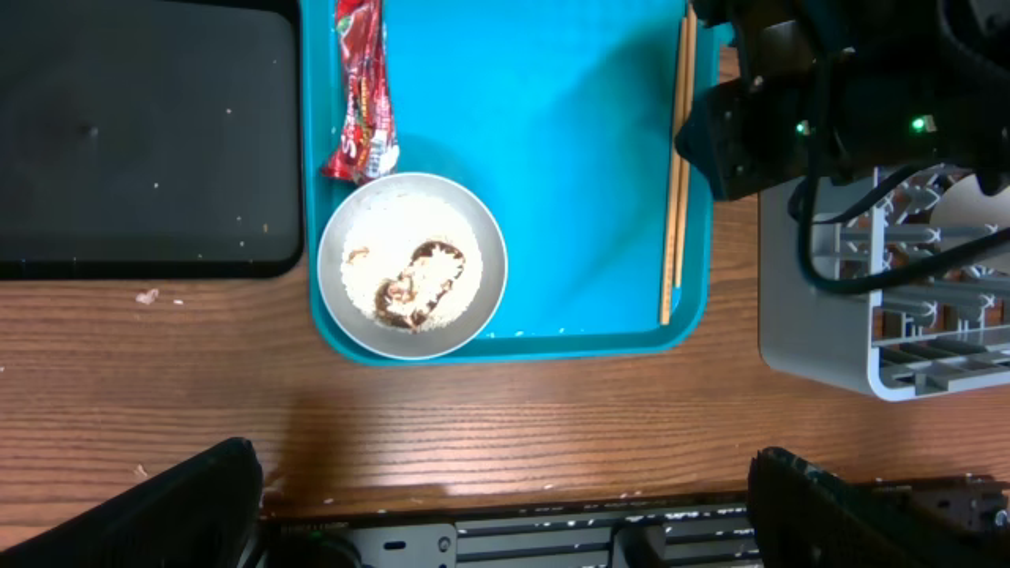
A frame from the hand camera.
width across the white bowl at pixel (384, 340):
4.9 inches
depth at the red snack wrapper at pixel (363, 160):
13.2 inches
